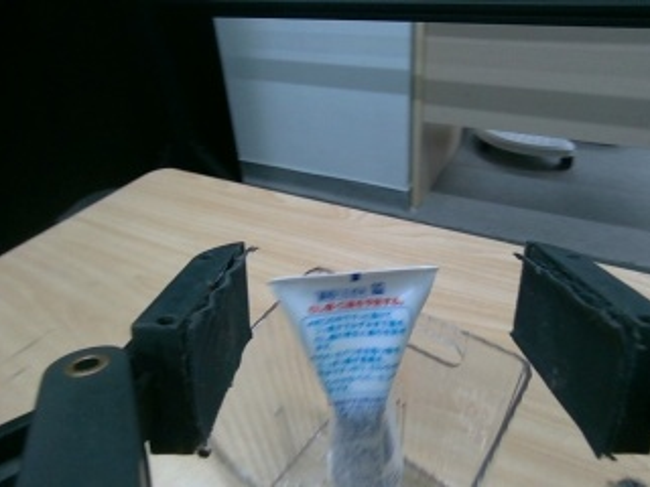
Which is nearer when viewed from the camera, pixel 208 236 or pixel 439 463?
pixel 439 463

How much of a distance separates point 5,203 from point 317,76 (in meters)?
0.94

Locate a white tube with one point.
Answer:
(354, 343)

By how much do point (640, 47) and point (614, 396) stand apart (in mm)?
1263

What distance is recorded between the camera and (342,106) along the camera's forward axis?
144.5 cm

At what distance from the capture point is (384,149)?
1470 mm

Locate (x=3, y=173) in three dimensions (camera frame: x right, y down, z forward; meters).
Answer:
(-0.807, -0.176, 1.139)

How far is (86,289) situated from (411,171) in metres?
1.22

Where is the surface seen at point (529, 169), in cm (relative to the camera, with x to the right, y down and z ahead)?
(82.3, -29.8, 173.2)

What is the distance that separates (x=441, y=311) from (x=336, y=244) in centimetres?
12.8

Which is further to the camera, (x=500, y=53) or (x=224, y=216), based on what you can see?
(x=500, y=53)

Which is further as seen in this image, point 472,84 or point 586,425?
point 472,84

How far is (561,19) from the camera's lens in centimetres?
76.7

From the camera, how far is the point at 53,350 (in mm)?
346

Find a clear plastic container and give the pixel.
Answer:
(470, 390)

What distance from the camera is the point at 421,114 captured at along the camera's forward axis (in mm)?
1331

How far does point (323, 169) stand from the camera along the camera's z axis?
161.8 cm

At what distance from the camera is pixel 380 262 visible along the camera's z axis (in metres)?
0.40

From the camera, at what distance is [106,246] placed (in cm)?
45.5
